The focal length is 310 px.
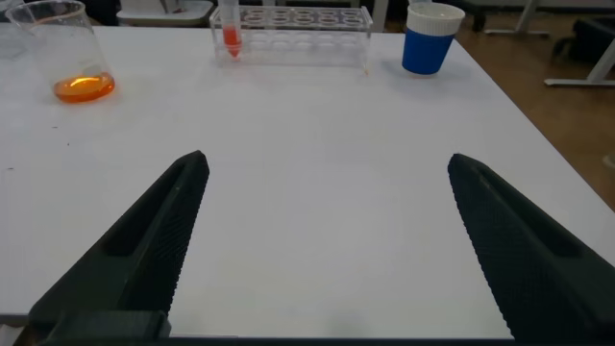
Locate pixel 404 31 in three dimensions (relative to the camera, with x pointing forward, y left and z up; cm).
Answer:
(268.6, -85.9, 125.8)

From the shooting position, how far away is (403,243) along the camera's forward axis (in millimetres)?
267

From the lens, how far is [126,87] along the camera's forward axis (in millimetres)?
450

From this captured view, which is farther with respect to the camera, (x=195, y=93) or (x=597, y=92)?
(x=597, y=92)

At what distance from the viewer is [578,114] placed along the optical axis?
1766 mm

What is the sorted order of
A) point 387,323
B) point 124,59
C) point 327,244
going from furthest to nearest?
point 124,59, point 327,244, point 387,323

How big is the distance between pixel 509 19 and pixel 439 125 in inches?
137.32

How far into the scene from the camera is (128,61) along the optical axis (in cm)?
51.2

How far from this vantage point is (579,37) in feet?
7.242

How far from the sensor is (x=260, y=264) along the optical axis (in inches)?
9.85

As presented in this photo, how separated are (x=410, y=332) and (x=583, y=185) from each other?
0.851 feet

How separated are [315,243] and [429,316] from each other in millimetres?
101

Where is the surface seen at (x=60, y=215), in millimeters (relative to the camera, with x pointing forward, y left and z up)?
(281, 223, -36)

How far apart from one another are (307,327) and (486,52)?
110.65 inches

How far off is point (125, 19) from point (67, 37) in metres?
1.996

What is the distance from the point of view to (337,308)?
0.742 feet

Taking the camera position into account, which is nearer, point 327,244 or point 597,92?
point 327,244

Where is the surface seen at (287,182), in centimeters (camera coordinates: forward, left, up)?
(31.7, 1.7, -0.6)

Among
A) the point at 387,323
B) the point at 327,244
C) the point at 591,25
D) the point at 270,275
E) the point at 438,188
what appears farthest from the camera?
the point at 591,25

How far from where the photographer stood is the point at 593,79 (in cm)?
194.8

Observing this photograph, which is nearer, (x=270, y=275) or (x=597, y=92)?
(x=270, y=275)

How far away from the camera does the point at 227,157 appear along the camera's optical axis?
0.343 metres

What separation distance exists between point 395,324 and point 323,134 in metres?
0.225
